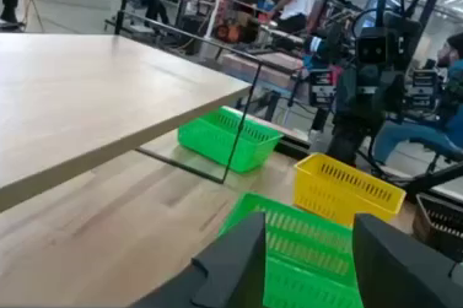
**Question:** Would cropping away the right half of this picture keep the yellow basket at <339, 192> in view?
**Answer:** no

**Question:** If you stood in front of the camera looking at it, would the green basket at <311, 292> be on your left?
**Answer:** yes

